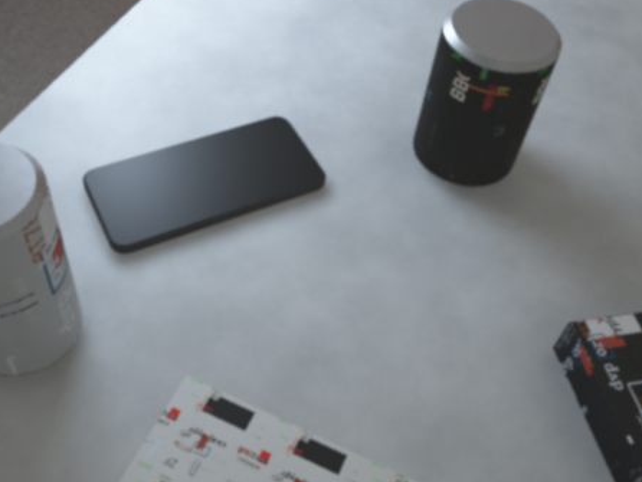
| viewer distance to the can located at (484, 89) | 47.0 cm. |
| the phone located at (200, 183) range from camera | 51.0 cm. |
| closer one (the point at (564, 370), the point at (264, 156)) | The point at (564, 370). |
| the point at (464, 422) depth (from camera) | 43.0 cm. |
| the can located at (484, 89) to the point at (588, 217) dist | 13.1 cm. |
| the point at (393, 72) camera distance | 61.3 cm. |
